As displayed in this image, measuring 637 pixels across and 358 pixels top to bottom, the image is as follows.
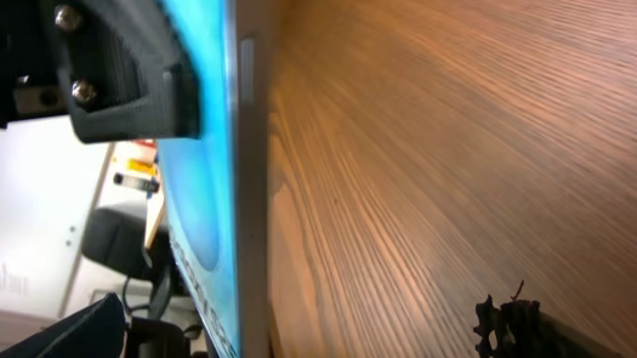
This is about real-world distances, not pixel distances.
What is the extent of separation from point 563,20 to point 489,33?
56 millimetres

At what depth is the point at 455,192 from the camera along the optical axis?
0.283m

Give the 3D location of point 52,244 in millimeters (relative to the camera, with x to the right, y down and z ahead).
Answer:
(-1794, 442, 2621)

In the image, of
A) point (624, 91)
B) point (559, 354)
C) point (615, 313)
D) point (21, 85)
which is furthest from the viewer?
point (624, 91)

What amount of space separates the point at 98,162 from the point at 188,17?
8.760 ft

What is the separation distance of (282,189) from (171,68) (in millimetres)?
480

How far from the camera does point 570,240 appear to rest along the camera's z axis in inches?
8.20

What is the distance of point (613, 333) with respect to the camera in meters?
0.182

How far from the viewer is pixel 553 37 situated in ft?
0.811

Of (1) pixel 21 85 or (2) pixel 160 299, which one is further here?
(2) pixel 160 299

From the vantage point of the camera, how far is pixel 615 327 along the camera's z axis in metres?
0.182

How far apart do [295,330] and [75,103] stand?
1.194ft

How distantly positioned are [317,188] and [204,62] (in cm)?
39.6

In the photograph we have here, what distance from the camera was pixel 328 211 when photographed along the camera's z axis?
428mm

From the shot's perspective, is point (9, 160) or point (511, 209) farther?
point (9, 160)

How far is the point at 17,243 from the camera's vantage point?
2553 millimetres

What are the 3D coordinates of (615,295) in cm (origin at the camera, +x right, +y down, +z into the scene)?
(14.0, 5.5, 18.5)

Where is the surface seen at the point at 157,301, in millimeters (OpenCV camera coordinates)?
(-1087, 825, 2638)

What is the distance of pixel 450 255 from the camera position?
272 mm

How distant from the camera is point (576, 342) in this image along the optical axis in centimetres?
7.1

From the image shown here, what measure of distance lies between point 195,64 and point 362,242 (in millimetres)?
308

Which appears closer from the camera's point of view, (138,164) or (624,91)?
(624,91)

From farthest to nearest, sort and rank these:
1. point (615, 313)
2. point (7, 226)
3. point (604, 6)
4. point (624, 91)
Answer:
point (7, 226)
point (604, 6)
point (624, 91)
point (615, 313)
